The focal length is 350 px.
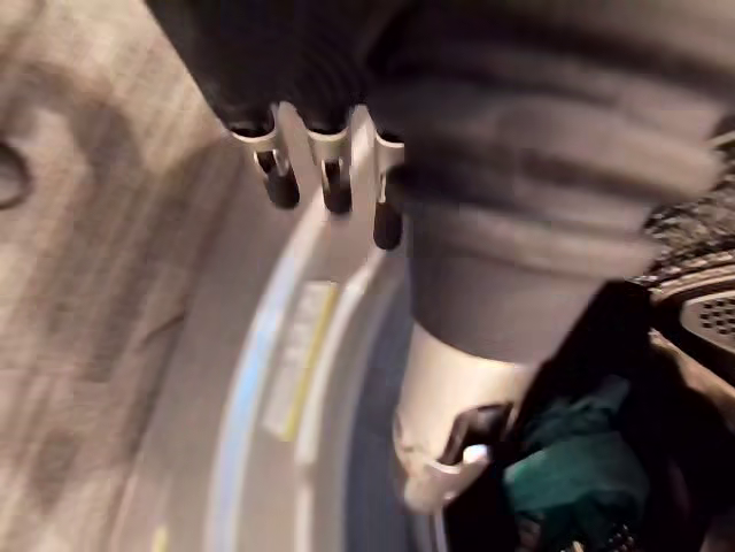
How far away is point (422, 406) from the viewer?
0.279ft

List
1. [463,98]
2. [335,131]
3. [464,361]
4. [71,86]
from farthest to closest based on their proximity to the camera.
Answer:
[71,86], [335,131], [464,361], [463,98]

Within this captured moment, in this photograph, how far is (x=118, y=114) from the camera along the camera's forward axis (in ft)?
1.07

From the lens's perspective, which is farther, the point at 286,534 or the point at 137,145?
the point at 137,145

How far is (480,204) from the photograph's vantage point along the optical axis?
56 mm

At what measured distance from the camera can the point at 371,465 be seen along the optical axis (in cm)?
13.2

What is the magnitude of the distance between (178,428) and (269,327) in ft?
0.30

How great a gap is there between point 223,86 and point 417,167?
0.156 ft

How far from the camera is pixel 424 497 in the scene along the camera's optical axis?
10.5cm

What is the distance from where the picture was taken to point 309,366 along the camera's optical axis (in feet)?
0.50

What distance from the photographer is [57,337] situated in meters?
0.30

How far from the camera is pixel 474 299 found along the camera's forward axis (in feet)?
0.22

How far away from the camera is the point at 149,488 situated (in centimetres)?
20.3

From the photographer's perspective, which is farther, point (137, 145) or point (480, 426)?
point (137, 145)

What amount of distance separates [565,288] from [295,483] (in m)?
0.12

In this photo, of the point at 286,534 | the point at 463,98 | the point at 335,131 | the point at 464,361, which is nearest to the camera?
the point at 463,98

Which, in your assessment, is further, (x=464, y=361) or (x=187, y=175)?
(x=187, y=175)

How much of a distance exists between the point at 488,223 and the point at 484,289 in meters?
0.01

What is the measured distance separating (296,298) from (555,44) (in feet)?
0.48

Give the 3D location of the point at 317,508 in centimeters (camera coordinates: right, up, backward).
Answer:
(-2.1, -8.1, -12.7)

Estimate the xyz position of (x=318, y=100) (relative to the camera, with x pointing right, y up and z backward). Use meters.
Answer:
(-0.012, 0.038, -0.071)

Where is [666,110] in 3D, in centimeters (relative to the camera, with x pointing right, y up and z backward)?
(4.0, 2.4, -4.6)
